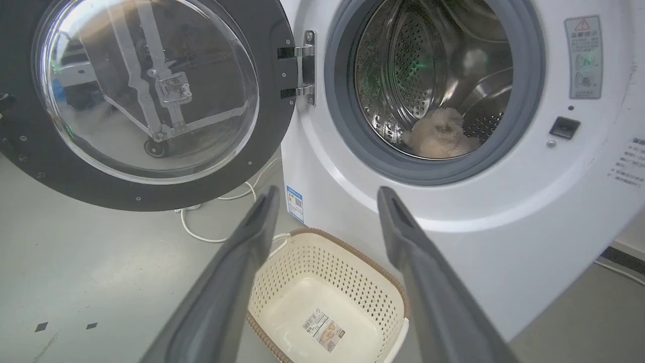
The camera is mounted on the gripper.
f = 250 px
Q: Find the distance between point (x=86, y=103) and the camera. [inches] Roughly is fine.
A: Looks like 12 inches.
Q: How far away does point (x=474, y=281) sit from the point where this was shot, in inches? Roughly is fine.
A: About 16 inches.
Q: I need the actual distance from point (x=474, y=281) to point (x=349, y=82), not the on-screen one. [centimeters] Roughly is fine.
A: roughly 43 centimeters
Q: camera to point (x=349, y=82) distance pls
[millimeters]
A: Close to 507 millimeters.
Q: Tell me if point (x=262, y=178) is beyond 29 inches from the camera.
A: yes
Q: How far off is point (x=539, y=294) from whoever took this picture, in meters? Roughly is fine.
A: Roughly 0.34 meters from the viewpoint.
